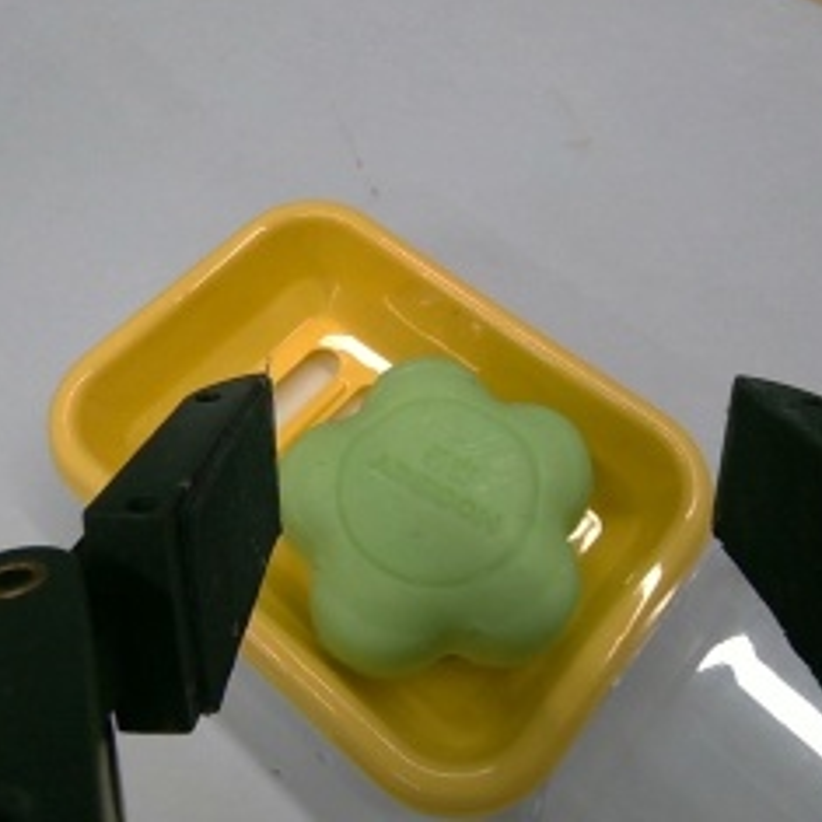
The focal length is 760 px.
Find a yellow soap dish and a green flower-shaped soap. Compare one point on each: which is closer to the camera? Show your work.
Yellow soap dish: at (131, 376), depth ~ 17.6 cm
Green flower-shaped soap: at (435, 508), depth ~ 14.2 cm
Compare the depths: 14.2 < 17.6
Closer to the camera: green flower-shaped soap
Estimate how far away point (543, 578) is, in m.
0.14
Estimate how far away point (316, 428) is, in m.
0.15
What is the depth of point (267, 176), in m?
0.25
